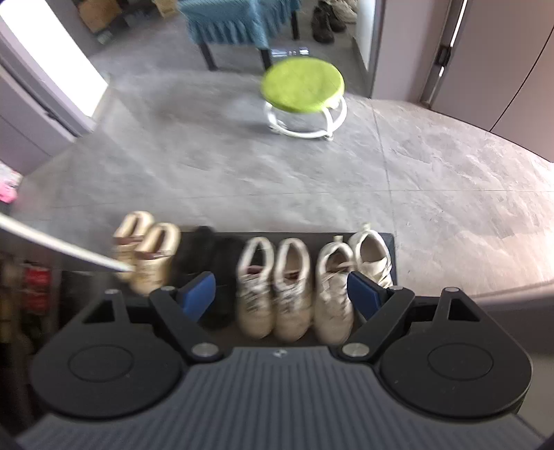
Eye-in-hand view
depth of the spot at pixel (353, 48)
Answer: about 40.4 inches
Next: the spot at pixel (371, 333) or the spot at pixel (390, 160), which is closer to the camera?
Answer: the spot at pixel (371, 333)
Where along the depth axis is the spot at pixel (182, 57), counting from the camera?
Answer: about 46.8 inches
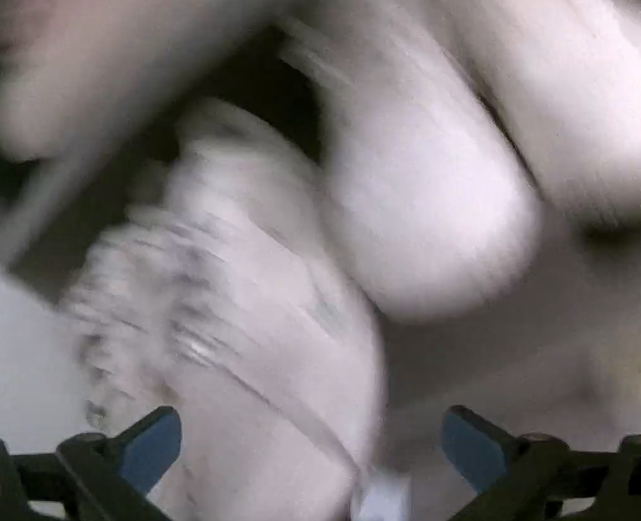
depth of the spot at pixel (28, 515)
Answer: about 2.1 inches
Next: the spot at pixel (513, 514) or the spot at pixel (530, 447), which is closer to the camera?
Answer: the spot at pixel (513, 514)
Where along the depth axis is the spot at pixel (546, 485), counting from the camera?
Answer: about 2.8 inches
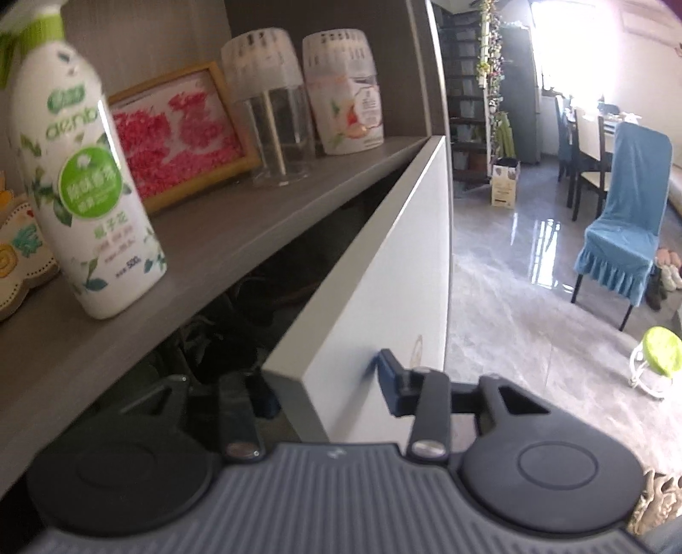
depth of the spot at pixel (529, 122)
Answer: about 115.4 inches
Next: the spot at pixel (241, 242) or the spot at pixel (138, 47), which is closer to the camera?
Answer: the spot at pixel (241, 242)
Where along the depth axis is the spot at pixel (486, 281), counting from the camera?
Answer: about 64.9 inches
